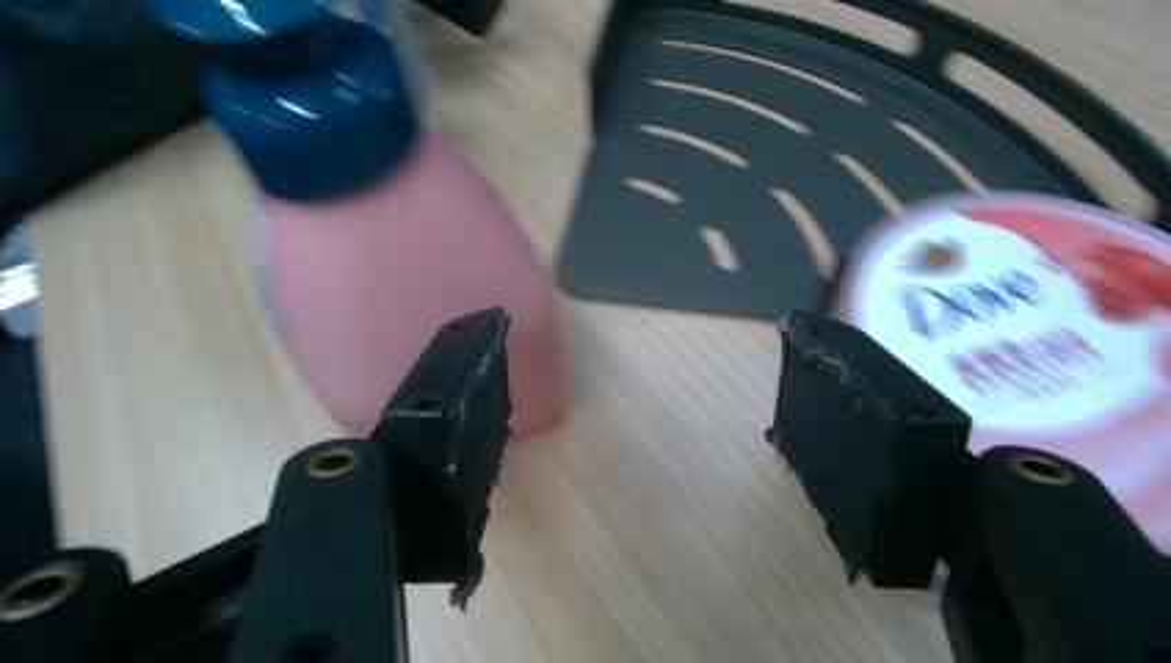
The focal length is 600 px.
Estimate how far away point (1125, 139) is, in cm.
22.4
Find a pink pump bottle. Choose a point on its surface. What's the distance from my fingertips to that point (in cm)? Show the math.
Where the fingertips would meet: pixel (631, 376), depth ≈ 11.2 cm
Pink pump bottle: pixel (396, 252), depth ≈ 14.3 cm
Forward = object depth - fingertip depth = 14.3 - 11.2 = 3.1 cm
Right of the fingertips ≈ -5.4 cm
Down from the fingertips ≈ -2.7 cm
Total distance = √(forward² + right² + down²) = √(3.1² + (-5.4)² + (-2.7)²) = 6.8 cm
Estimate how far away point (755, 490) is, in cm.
19.2
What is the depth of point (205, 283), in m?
0.26
